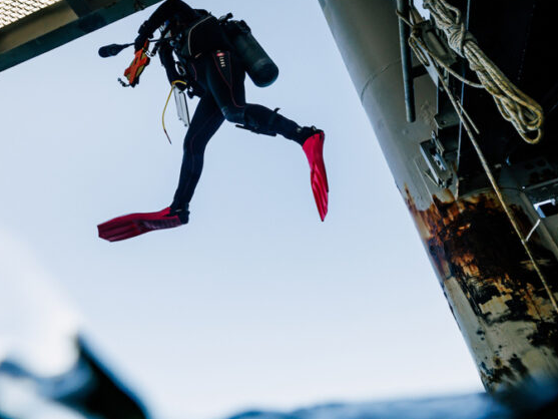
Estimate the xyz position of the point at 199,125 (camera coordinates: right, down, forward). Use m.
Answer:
(-0.80, -0.84, 4.80)

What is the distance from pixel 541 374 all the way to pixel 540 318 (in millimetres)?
253

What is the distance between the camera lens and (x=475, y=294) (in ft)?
8.42

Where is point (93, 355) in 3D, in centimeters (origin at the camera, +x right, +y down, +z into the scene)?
(-37, 29, 95)

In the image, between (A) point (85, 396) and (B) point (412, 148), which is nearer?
(A) point (85, 396)

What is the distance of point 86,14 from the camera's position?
584cm

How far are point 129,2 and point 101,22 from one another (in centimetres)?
47

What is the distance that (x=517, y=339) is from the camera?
2436 millimetres

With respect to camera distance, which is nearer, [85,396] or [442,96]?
[85,396]

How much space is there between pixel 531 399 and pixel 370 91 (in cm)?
269

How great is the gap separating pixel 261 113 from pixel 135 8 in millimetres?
2969

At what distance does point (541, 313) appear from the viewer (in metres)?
2.46

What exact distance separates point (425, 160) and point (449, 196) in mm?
266

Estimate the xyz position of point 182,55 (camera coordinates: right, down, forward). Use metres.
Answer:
(-0.95, -1.52, 4.68)

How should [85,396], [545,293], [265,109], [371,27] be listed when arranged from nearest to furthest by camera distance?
[85,396]
[545,293]
[371,27]
[265,109]

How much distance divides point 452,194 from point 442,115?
1.44ft

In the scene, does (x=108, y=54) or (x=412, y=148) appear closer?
(x=412, y=148)

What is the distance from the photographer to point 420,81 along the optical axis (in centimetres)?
336

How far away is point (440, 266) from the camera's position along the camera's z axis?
9.26ft

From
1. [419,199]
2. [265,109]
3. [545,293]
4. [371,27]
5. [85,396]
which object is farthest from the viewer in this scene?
[265,109]

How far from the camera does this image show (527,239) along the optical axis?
265cm

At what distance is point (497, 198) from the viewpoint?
2.87 metres

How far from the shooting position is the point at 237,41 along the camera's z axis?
462 centimetres
